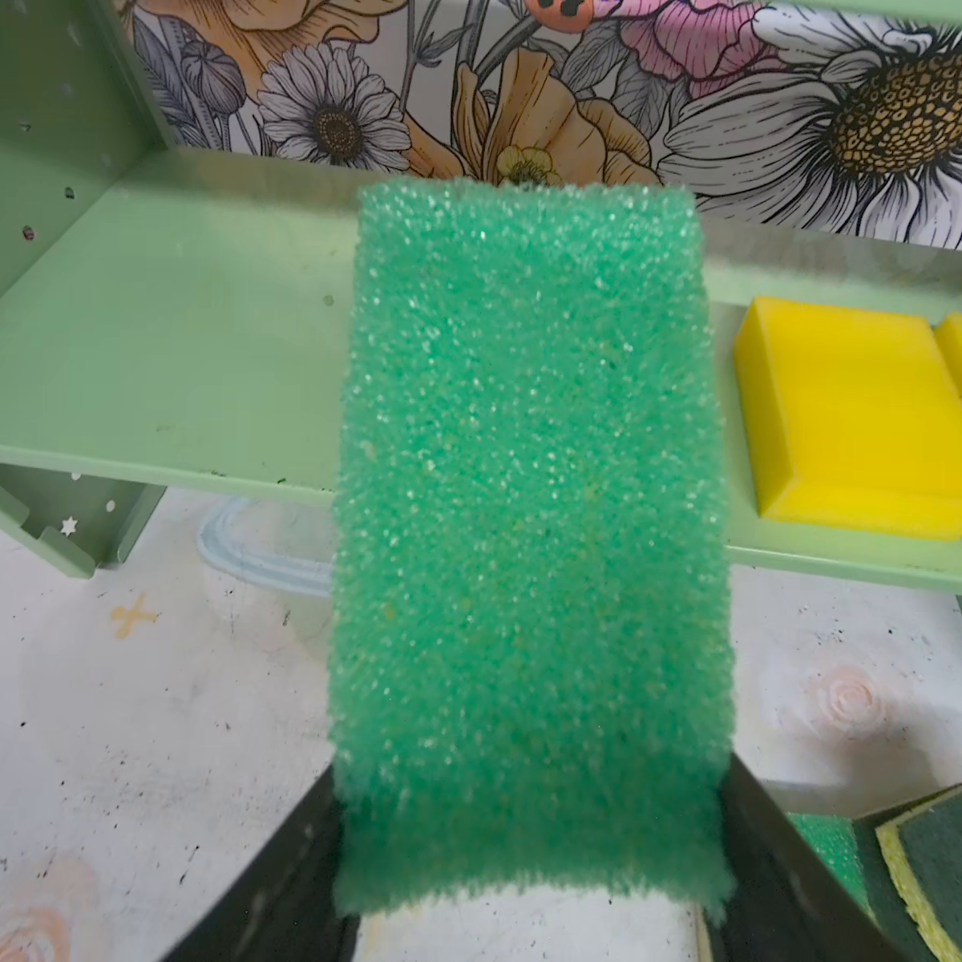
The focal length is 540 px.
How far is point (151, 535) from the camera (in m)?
0.312
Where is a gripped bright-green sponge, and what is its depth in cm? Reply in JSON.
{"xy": [529, 543], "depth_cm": 8.5}
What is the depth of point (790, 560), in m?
0.191
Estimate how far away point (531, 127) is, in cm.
43.9
